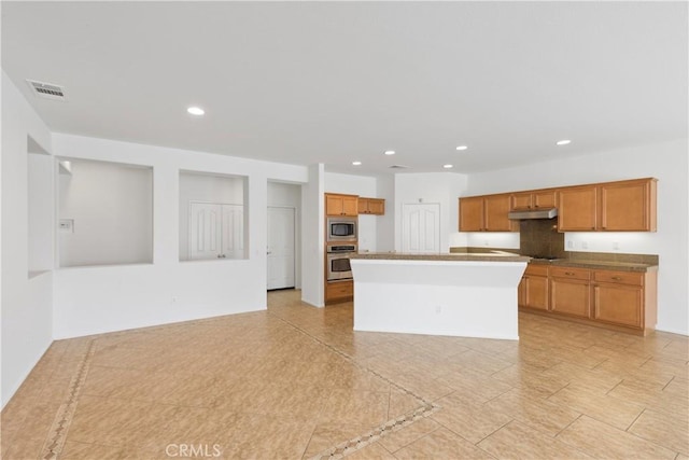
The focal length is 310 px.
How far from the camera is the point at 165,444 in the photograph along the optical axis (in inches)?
82.4

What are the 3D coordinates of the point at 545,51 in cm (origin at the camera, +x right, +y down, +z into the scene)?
(139, -124, 216)

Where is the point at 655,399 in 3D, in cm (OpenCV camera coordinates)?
(263, 143, 264)

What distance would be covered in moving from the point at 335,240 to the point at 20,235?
14.4ft

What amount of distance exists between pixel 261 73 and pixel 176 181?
10.1 ft

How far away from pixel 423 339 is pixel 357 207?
335 cm

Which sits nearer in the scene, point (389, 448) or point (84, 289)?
point (389, 448)

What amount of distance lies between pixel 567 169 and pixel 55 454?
7.12m

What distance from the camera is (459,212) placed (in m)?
6.81

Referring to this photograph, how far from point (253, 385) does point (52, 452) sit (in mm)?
1367

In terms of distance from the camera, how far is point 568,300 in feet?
16.1

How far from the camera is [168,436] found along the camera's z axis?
2.17 meters

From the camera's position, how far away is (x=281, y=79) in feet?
8.42

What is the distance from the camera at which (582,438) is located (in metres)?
2.12

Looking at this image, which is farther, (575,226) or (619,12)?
(575,226)

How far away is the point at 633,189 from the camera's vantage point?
4.48m

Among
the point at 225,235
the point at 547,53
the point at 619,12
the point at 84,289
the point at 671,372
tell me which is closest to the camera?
the point at 619,12

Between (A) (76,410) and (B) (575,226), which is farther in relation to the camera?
(B) (575,226)

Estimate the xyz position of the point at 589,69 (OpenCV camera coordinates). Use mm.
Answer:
(1891, -1238, 2402)

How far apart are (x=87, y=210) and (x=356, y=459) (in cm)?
593

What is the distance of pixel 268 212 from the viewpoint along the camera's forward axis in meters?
7.28

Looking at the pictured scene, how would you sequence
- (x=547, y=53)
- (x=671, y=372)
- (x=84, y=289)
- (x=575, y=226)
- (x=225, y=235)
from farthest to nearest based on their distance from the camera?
(x=225, y=235) > (x=575, y=226) > (x=84, y=289) > (x=671, y=372) > (x=547, y=53)

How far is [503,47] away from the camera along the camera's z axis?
2.12 m
